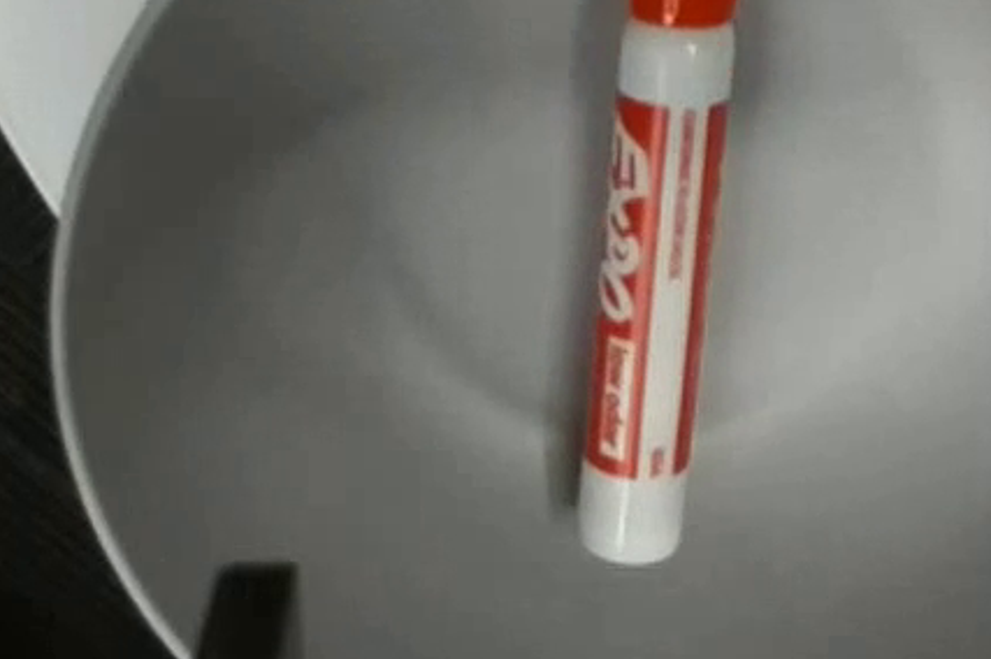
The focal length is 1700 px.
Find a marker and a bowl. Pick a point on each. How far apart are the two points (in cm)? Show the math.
Marker: at (660, 247), depth ≈ 26.6 cm
Bowl: at (978, 339), depth ≈ 28.6 cm
Offset in the image plane ≈ 5.8 cm
Depth offset = 28.6 - 26.6 = 2.0 cm
Total distance = sqrt(offset in the image plane^2 + depth offset^2) = sqrt(5.8^2 + 2.0^2) = 6.1 cm
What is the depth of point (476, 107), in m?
0.273
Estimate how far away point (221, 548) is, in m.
0.255
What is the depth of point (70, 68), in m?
0.271
